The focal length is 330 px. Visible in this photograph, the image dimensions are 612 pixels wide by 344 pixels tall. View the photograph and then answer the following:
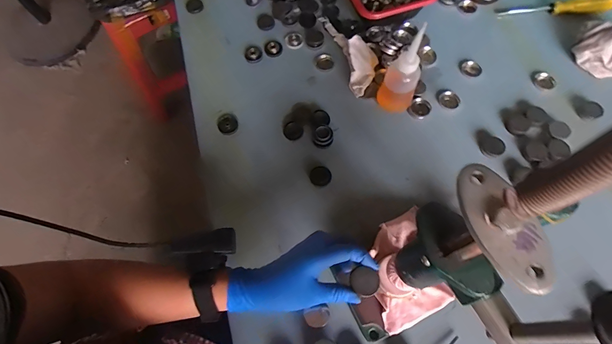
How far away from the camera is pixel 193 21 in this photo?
63.7 cm

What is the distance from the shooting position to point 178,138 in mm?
1306

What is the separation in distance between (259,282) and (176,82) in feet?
3.62

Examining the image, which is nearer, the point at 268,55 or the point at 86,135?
the point at 268,55

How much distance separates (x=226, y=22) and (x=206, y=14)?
50 mm

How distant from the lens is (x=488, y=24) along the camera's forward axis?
629 mm

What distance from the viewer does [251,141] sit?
1.773ft

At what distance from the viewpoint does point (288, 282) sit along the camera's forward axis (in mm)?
366

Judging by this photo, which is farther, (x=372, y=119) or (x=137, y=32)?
(x=137, y=32)

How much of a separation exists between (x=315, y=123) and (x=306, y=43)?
0.16m

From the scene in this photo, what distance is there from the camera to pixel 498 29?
2.046ft

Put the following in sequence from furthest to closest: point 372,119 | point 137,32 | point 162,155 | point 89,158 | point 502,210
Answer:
point 89,158, point 162,155, point 137,32, point 372,119, point 502,210

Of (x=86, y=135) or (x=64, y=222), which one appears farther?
(x=86, y=135)

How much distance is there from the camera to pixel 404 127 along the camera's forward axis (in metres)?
0.55

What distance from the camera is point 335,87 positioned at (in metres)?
0.57

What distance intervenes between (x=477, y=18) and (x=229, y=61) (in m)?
0.48

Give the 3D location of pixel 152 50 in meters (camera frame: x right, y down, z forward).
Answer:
(-0.732, -0.581, 1.578)

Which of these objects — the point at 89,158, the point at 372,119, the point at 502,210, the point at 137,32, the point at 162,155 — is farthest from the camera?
the point at 89,158

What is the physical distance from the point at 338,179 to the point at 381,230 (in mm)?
153

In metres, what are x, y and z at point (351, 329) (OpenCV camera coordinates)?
(0.058, 0.198, 0.416)

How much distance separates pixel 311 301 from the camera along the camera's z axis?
14.46 inches

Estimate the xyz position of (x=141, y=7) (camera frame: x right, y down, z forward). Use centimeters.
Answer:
(-48.1, -48.1, 96.6)

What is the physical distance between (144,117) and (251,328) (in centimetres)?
114.4
